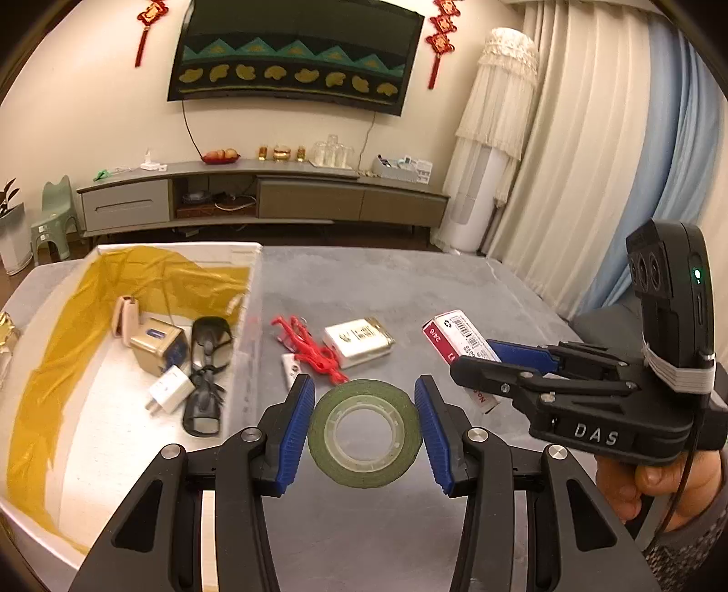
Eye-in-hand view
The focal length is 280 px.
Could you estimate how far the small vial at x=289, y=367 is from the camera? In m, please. 0.29 meters or so.
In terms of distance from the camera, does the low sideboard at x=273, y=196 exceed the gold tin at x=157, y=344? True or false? true
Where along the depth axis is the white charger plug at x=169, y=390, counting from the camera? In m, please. Looks like 0.21 meters.
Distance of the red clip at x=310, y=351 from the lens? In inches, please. Around 12 inches.
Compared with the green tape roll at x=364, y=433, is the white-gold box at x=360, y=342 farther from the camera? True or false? true
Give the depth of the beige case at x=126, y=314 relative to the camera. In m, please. About 0.25 meters.
